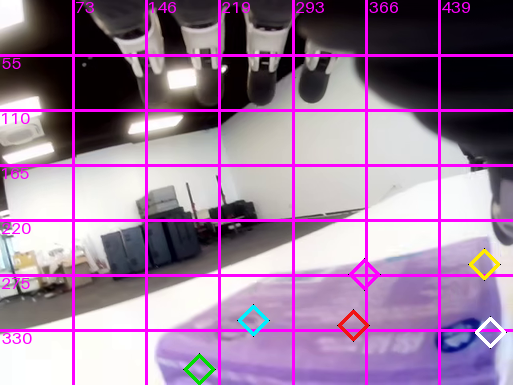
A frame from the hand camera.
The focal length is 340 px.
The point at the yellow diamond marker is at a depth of 8.6 centimetres.
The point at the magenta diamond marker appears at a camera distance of 12.1 centimetres.
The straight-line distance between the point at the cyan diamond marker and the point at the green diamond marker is 2.4 centimetres.
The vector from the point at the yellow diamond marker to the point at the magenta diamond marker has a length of 4.9 centimetres.
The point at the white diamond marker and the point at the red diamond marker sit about 3.8 centimetres from each other.
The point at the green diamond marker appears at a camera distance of 9.4 centimetres.
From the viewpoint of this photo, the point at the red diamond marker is 7.9 centimetres away.
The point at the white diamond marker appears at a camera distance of 5.2 centimetres.
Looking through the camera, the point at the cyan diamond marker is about 10.3 centimetres away.
